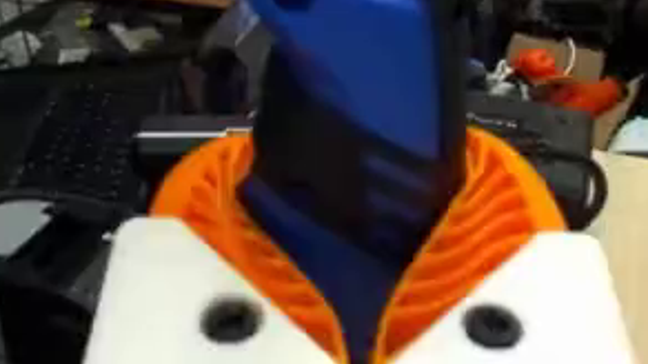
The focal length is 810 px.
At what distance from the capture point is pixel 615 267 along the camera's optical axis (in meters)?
0.726

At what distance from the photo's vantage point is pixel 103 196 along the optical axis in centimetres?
78.9

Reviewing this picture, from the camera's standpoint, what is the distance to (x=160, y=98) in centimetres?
95.0

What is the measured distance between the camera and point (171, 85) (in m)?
0.977

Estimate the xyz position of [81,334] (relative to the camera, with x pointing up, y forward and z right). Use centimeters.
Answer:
(-6.7, 37.3, -10.8)

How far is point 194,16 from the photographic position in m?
1.465

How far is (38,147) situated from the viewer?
0.854m

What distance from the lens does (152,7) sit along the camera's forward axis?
1466 mm

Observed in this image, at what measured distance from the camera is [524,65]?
1.175m

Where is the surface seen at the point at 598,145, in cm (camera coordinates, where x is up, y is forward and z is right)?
(4.8, 103.3, 35.0)

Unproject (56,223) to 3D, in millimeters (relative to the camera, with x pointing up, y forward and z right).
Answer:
(-20, 421, -137)

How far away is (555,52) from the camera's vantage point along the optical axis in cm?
123.1
